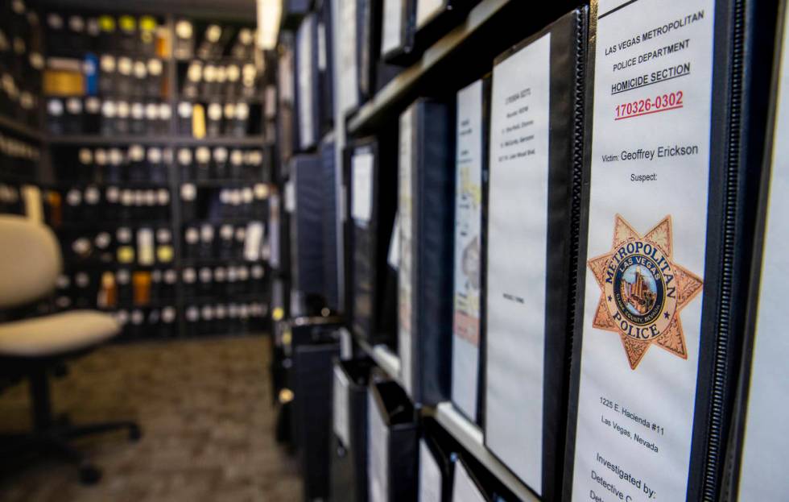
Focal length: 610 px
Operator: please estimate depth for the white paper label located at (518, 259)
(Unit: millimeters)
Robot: 398 mm
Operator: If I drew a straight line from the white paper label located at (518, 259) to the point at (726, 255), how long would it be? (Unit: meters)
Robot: 0.152 m
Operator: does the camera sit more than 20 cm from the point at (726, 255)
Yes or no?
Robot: yes
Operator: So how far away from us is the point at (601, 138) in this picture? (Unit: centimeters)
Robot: 31.3 cm
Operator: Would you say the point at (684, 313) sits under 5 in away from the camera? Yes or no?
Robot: no
